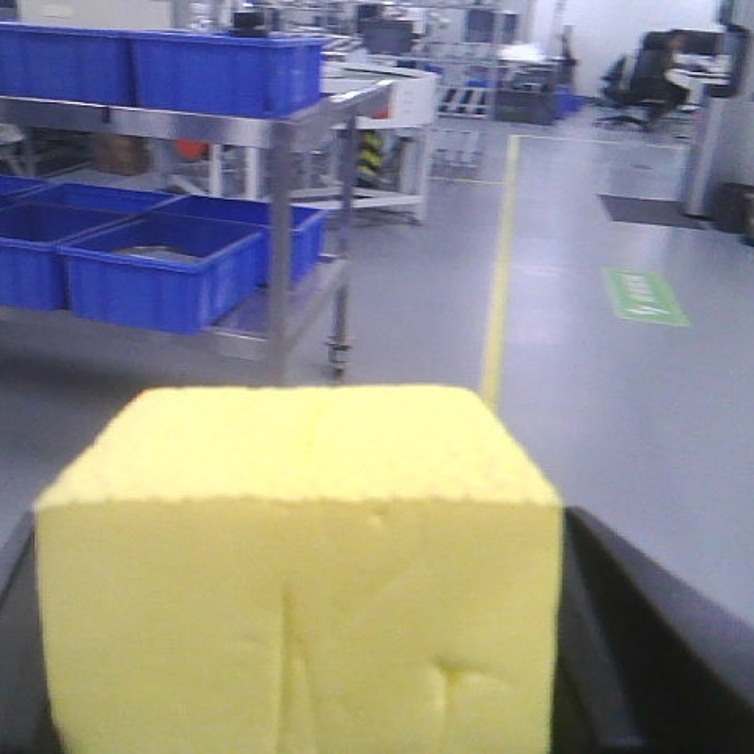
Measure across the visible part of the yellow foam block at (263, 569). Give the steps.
Real size ≈ 5.3 cm
Edge pixels: (38, 569), (561, 569)
Size in pixels = 561 - 38 = 523 px
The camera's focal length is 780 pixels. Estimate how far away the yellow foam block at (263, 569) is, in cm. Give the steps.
Depth = focal length * real size / size in pixels = 780 * 5.3 / 523 = 7.9 cm
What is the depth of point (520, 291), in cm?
328.3
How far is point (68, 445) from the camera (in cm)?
204.4
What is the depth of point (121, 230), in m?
2.006
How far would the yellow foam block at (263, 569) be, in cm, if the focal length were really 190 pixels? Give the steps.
Depth = focal length * real size / size in pixels = 190 * 5.3 / 523 = 1.9 cm
